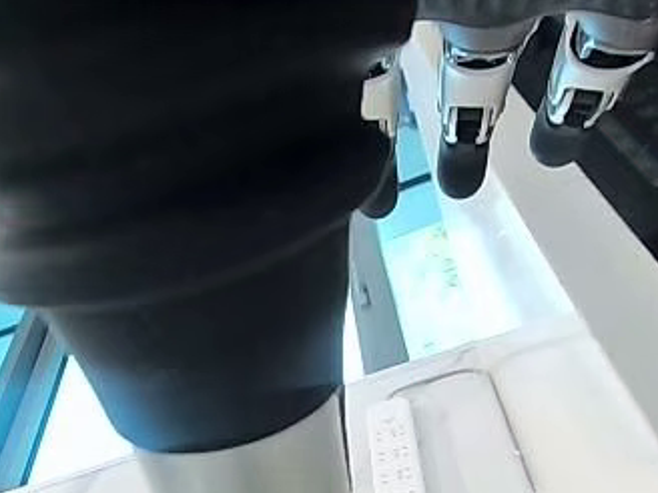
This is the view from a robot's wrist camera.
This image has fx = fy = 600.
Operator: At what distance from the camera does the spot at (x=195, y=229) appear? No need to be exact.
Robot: Estimated at 5cm.
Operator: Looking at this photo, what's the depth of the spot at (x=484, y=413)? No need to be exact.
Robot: 96cm.
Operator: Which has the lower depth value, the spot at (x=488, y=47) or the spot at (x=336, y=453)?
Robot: The spot at (x=336, y=453), I think.
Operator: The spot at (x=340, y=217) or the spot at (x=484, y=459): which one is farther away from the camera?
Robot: It's the spot at (x=484, y=459).
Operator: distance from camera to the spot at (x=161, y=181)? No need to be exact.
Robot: That's 5cm.
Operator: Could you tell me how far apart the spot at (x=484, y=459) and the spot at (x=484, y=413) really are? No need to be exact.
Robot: About 9cm.
